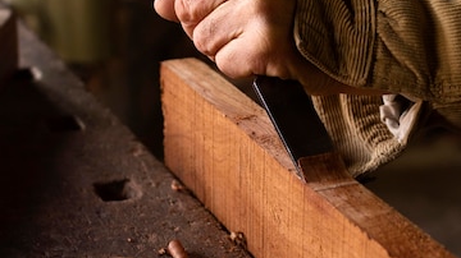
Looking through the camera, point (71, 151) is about 138 centimeters away.
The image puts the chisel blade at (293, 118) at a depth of 115 centimeters.
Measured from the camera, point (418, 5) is 106 centimeters away.
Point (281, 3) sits 106 centimeters from the camera.
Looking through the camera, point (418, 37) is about 105 centimeters away.
